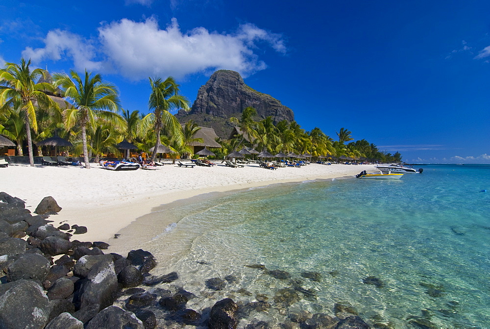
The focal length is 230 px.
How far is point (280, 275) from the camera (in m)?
4.082
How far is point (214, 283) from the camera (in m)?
3.666
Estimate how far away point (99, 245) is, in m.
4.629
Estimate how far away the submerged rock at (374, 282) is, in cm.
399.0
